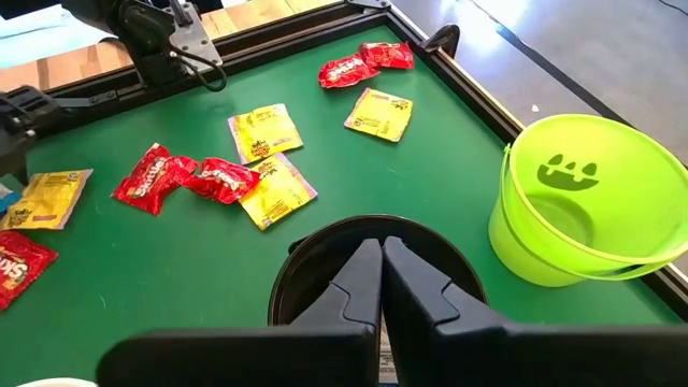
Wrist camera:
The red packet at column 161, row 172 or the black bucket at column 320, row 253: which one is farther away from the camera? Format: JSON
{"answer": "red packet"}
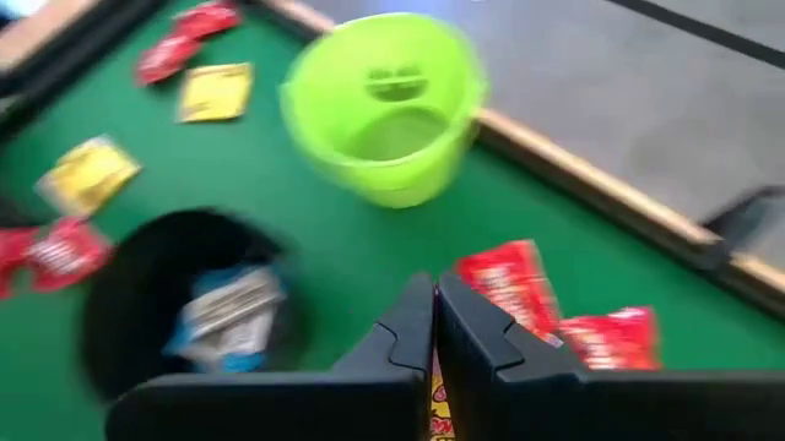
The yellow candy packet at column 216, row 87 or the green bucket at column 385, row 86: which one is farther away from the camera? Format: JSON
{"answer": "yellow candy packet"}
